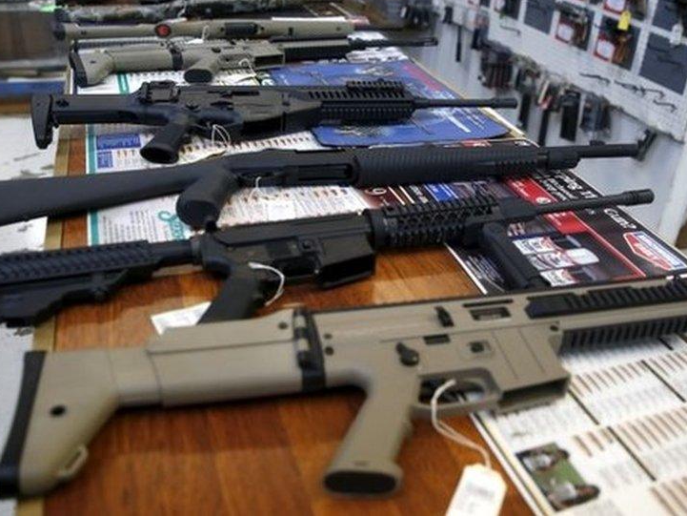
The rifle barrel @ 598,201 appears at a camera distance of 47 inches.
The 3D distance between point 267,356 and the rifle barrel @ 598,201 comes to 22 inches.
In this image, the depth of the black ar-15 rifle @ 252,253 is roughly 41 inches.
In camera coordinates, point 267,356 has a depth of 34 inches.
Of point 100,386 and point 100,197, the more remote from the camera is point 100,197.
The z-distance from the camera to point 289,117 is 55 inches.
Point 289,117 lies at a distance from the black ar-15 rifle @ 252,253 of about 17 inches.
